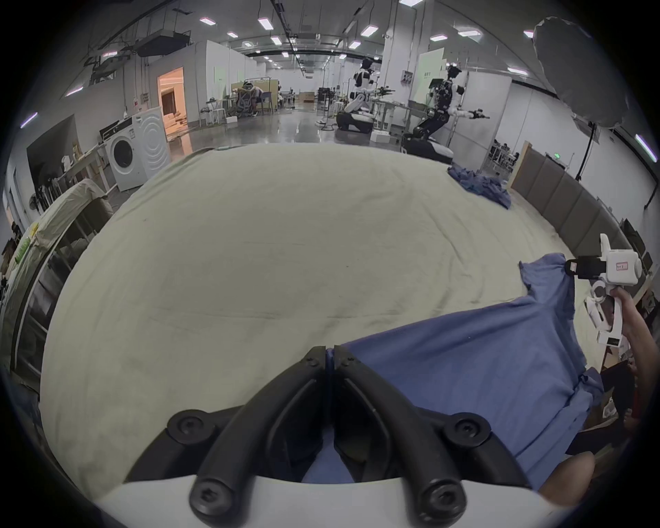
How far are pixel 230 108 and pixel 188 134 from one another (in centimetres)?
166.8

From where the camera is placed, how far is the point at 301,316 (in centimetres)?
21.7

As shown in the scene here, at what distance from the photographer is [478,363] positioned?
156 mm

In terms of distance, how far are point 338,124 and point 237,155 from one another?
3467 millimetres

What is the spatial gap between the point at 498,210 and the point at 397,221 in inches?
21.66

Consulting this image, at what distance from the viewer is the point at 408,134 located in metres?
2.111

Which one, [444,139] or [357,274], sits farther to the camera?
[444,139]

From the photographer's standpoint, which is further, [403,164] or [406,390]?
[403,164]

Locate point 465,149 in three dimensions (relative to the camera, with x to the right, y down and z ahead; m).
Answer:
(2.152, -1.849, 2.256)

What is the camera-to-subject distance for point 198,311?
0.664 ft

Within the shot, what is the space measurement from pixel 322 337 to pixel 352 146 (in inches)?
31.46

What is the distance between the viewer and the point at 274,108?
4.988 m

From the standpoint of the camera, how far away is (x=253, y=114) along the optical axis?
4639 millimetres

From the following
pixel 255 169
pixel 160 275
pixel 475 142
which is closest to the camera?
pixel 160 275

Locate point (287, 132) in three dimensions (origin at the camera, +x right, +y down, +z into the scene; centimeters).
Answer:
(-78.4, -242.6, 298.0)

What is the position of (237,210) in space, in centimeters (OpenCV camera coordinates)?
(-18.3, -10.7, 34.7)

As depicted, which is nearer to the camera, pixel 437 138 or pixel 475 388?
pixel 475 388

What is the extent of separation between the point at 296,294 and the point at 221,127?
18.366 feet

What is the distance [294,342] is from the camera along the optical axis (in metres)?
0.195

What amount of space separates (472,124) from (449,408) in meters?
3.575

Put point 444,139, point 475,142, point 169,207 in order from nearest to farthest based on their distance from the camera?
point 169,207 < point 475,142 < point 444,139

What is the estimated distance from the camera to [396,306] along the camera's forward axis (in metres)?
0.237

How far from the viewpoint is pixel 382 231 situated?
0.339 meters
